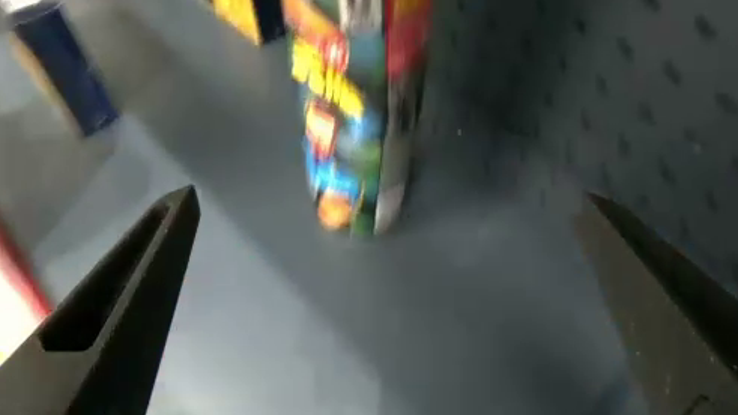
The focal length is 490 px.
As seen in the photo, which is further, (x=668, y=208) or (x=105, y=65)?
(x=105, y=65)

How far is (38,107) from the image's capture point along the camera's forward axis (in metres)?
0.412

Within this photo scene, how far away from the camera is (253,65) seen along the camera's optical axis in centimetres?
42.4

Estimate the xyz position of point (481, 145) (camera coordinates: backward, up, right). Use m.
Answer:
(-0.376, 0.047, 0.085)

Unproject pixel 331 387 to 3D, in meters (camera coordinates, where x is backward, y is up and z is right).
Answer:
(-0.292, -0.108, -0.023)

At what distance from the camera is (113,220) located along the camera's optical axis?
0.344 metres

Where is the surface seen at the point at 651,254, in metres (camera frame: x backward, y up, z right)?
(-0.098, -0.009, 0.055)

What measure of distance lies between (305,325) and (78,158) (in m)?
0.226

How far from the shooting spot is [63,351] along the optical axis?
0.076m

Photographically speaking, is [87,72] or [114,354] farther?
[87,72]

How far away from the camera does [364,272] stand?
336 mm

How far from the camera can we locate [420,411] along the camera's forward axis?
0.287 meters

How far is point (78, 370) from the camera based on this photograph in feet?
0.227

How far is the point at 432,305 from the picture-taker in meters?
0.324

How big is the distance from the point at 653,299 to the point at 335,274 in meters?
0.255

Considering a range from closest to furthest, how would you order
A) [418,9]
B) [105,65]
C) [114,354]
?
[114,354] → [418,9] → [105,65]

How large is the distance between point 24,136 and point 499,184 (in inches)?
14.99

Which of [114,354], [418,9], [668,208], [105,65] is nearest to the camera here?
[114,354]

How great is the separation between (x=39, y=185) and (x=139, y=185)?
7.7 cm

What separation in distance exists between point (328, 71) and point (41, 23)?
0.714 feet

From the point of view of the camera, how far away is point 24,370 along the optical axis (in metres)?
0.069

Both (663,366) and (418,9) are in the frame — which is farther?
(418,9)

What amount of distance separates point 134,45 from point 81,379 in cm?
43.9
